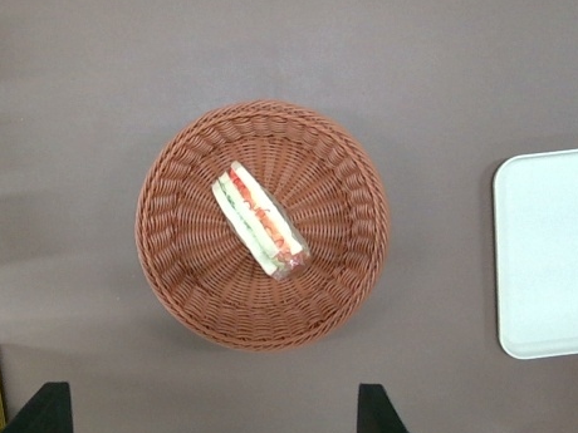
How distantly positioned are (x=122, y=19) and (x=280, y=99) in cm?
21.3

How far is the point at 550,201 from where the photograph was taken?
636mm

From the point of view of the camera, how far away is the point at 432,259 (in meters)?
0.638

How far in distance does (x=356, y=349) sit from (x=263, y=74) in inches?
14.64

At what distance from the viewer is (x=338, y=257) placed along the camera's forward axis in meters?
0.613

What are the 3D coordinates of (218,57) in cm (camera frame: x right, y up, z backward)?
(-8.7, 19.3, -59.2)

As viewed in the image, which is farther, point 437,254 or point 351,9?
point 437,254

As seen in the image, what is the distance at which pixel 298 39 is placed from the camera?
59.6cm

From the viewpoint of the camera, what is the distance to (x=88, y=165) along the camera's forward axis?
596 millimetres

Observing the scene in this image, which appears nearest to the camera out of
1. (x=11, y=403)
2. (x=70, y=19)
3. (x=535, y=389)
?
(x=70, y=19)

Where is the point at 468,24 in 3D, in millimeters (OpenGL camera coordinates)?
(213, 230, -608)

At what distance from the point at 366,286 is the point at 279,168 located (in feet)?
0.574

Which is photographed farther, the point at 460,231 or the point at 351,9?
the point at 460,231

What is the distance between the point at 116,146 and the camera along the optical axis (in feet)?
1.955

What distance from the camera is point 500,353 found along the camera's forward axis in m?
0.658

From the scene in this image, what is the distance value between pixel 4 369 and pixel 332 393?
17.41 inches

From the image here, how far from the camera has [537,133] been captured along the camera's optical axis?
24.71 inches

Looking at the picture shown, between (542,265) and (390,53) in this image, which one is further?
(542,265)

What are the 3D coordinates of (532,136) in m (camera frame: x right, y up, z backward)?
(0.300, 0.099, -0.628)

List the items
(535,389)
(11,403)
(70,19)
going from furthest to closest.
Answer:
(535,389) > (11,403) > (70,19)

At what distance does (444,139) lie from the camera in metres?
0.621

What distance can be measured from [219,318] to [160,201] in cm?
16.1

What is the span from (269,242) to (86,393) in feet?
1.168
